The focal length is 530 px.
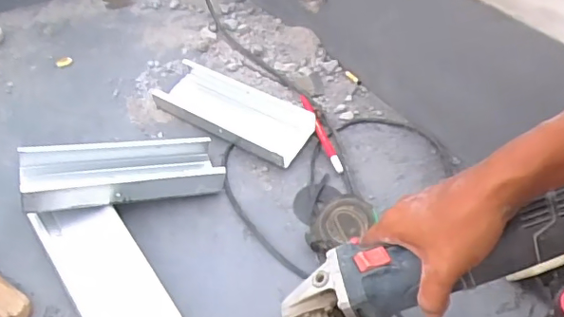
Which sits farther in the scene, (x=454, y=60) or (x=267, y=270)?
(x=454, y=60)

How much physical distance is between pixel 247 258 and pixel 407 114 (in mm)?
323

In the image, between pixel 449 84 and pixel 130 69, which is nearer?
pixel 449 84

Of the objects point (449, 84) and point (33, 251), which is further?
point (449, 84)

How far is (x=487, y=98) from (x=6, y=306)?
576 mm

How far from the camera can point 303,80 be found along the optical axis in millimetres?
798

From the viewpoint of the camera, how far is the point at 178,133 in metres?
0.726

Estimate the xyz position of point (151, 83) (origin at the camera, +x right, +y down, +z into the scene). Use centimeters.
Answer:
(-19.8, -11.4, 80.5)

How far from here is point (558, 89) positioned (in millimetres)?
569

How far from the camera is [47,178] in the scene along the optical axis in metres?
0.606

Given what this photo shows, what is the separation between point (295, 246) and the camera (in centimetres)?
61.3

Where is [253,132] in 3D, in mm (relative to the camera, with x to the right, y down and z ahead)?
(-41, -37, 749)

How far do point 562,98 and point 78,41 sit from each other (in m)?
0.712

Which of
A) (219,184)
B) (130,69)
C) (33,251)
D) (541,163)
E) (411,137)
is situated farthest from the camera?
(130,69)

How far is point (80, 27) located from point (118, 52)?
0.098m

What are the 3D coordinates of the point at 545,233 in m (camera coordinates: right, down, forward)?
(0.204, 0.059, 0.413)

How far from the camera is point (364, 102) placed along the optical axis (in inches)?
30.91

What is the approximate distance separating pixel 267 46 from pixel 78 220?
0.427m

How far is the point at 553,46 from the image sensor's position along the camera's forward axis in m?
0.549

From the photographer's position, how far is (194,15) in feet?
3.051

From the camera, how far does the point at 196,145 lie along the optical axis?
0.684 m

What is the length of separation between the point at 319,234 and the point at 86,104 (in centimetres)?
39.2

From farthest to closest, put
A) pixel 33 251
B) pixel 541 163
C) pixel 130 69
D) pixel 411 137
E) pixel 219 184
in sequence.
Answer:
pixel 130 69 → pixel 411 137 → pixel 219 184 → pixel 33 251 → pixel 541 163
